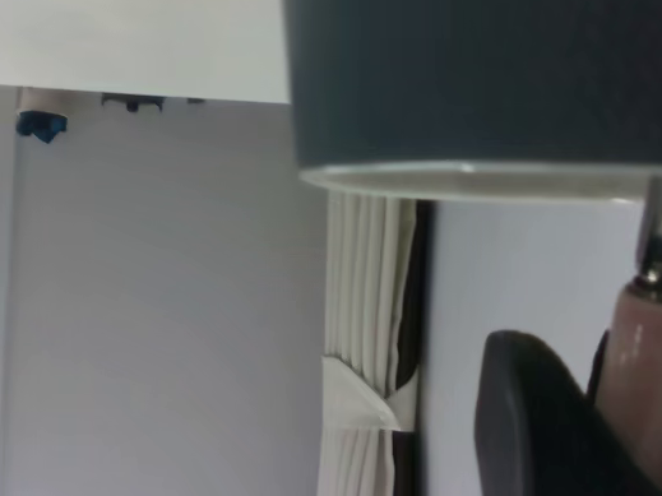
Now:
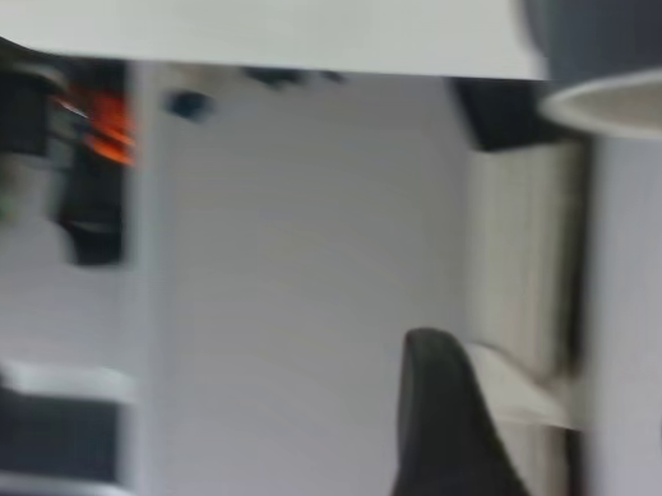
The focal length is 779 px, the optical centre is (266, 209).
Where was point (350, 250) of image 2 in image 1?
[205, 276]
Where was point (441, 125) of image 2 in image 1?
[292, 152]
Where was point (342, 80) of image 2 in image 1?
[195, 107]
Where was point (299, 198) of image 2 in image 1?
[152, 225]
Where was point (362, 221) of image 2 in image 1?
[217, 247]
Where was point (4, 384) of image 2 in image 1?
out of view
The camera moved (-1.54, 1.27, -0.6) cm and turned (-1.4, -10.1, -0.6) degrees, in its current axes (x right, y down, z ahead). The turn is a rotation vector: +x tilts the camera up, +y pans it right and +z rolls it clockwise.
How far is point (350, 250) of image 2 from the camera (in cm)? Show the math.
Same point in image 1: (205, 276)
Lens distortion: small
Corrected for the turn = (205, 276) rotated by (1.4, 10.1, 0.6) degrees = (342, 257)
Parallax in x = 342 − 350 = -8 px, too small to triangulate
Estimated depth ≈ 136.8 cm
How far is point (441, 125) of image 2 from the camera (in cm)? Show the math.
Same point in image 1: (292, 152)
Lens distortion: small
Corrected for the turn = (292, 152) rotated by (1.4, 10.1, 0.6) degrees = (433, 132)
Parallax in x = 433 − 441 = -8 px, too small to triangulate
Estimated depth ≈ 135.2 cm
